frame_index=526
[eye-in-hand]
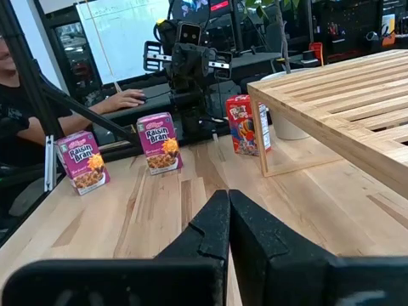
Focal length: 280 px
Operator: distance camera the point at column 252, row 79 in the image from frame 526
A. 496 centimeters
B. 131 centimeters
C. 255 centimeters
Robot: B
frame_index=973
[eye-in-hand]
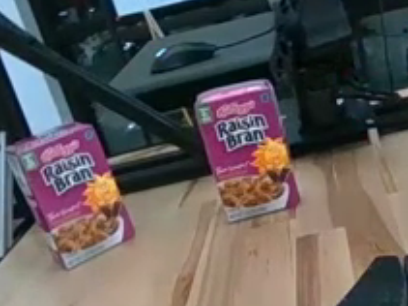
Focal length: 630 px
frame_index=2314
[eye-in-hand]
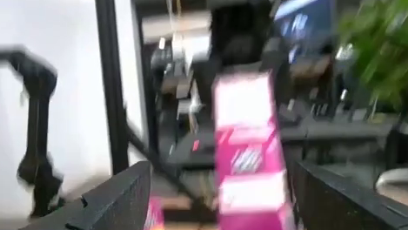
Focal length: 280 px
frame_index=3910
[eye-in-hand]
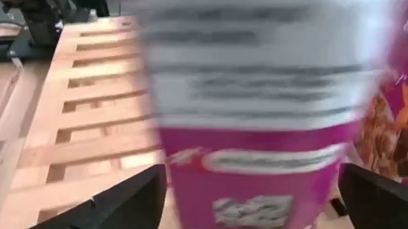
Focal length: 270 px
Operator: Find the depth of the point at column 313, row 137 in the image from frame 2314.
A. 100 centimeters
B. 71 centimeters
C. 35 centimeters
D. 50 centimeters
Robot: A
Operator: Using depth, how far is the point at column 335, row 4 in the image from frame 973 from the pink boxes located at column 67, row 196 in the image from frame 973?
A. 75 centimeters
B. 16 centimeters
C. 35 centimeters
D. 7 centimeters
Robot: C
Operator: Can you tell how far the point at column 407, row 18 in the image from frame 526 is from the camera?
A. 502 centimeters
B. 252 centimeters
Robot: B
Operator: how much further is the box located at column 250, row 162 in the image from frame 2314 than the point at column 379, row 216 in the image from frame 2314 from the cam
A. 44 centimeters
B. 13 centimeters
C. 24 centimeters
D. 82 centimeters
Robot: B
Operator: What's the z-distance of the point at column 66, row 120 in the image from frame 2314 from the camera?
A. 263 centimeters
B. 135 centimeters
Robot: A
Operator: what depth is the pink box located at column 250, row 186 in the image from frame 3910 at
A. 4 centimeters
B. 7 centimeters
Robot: B
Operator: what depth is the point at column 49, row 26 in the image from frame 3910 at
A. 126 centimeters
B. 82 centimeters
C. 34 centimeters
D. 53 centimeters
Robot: D
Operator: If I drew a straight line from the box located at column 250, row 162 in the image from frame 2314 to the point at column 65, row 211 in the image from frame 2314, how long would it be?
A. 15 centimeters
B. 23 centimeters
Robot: A
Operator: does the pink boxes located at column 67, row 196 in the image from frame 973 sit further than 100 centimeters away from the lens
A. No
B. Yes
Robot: A
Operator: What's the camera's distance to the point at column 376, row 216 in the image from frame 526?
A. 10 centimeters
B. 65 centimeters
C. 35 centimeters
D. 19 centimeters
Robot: C
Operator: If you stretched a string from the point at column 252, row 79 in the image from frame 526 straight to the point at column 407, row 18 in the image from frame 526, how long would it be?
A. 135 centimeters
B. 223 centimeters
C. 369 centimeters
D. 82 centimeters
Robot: B
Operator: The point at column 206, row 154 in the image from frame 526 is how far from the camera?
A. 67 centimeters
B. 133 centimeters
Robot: A
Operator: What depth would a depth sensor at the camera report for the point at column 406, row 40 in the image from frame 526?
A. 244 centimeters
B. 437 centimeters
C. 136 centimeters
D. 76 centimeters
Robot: A
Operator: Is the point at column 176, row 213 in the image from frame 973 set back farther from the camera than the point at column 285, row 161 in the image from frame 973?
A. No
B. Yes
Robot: B
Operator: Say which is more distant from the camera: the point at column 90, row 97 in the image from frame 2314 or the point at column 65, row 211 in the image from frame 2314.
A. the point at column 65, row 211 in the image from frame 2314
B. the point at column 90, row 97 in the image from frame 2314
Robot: B
